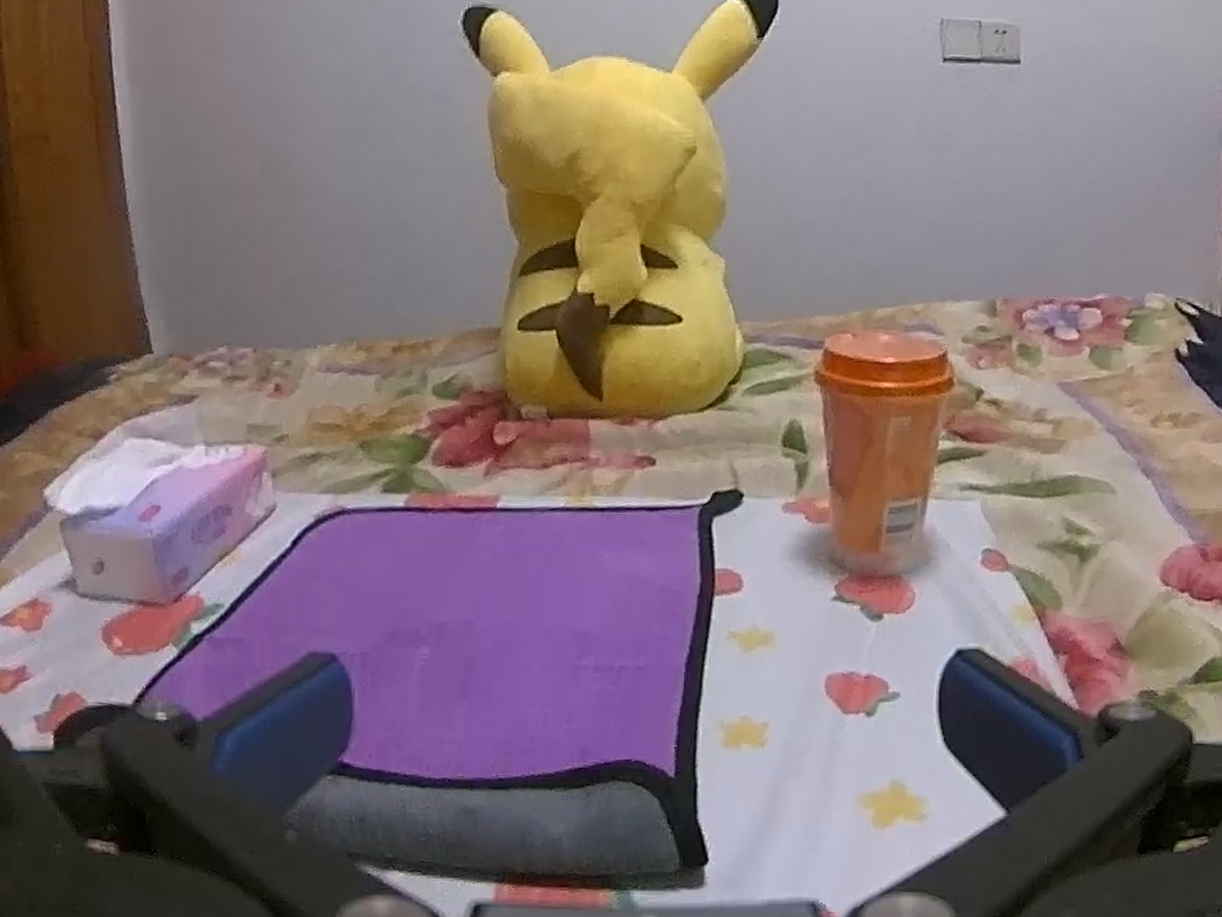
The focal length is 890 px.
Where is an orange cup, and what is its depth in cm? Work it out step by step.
Position in the image: (883, 385)
Edge pixels: (826, 452), (936, 452)
Apparent size = 936 − 826 = 110 px
Real size ≈ 6.5 cm
Depth = focal length × real size ÷ apparent size = 890 × 6.5 ÷ 110 = 52.6 cm
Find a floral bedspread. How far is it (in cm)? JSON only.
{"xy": [1184, 565], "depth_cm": 53.3}
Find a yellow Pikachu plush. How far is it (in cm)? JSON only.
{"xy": [609, 163], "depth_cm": 76.9}
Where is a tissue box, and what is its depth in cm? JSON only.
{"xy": [148, 549], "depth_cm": 50.7}
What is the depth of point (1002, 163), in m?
1.697
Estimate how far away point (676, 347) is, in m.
0.842
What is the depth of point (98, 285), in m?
1.773
